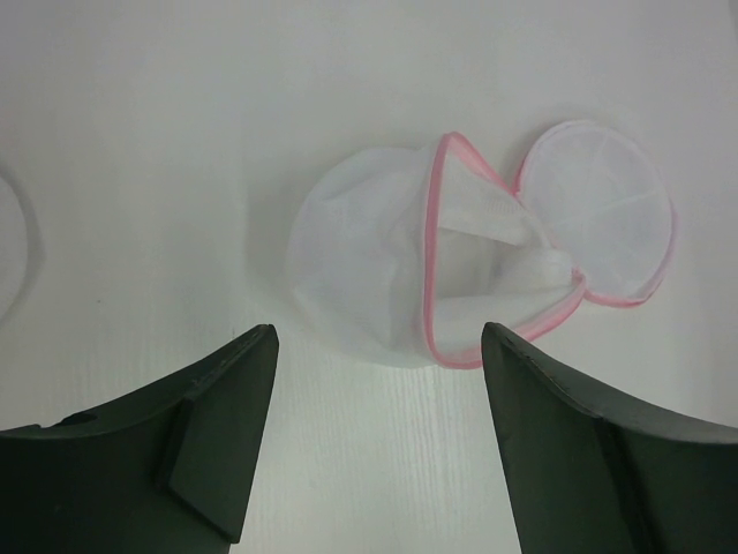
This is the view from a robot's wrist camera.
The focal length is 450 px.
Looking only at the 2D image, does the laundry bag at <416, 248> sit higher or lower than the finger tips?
Higher.
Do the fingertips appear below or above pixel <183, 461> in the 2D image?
Above.
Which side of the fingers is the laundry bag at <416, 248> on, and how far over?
Right 2.0 cm.
